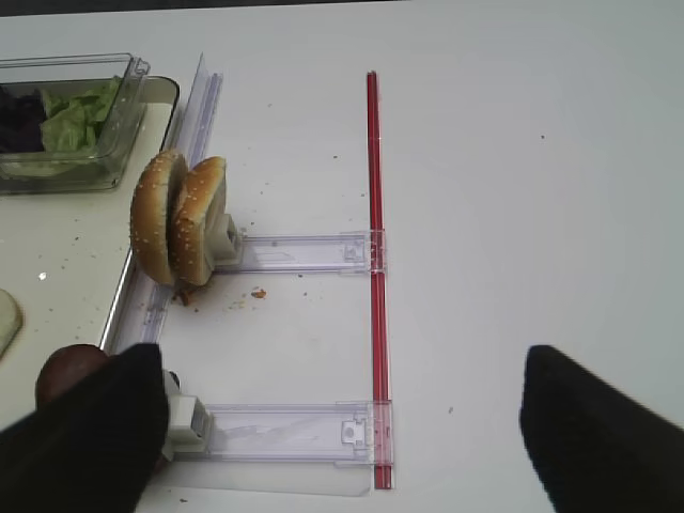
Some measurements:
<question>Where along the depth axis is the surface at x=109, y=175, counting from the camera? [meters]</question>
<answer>Around 0.460 meters</answer>
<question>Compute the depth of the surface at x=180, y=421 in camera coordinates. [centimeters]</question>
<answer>Around 29.3 centimeters</answer>
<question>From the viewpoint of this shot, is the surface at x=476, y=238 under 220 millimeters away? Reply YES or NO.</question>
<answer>NO</answer>
